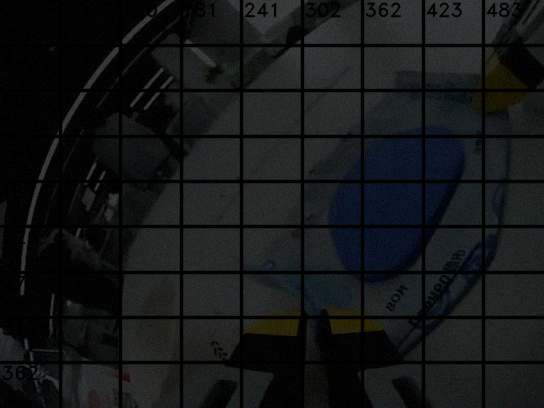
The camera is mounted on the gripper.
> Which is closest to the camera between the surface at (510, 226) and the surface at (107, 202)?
surface at (510, 226)
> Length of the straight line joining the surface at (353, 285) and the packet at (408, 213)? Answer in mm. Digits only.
48
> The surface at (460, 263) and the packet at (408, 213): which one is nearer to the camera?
surface at (460, 263)
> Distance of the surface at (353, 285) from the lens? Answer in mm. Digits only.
113
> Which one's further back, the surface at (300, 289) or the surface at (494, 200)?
surface at (300, 289)
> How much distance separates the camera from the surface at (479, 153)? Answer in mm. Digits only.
93
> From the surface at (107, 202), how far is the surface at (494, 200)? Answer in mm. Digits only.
3537
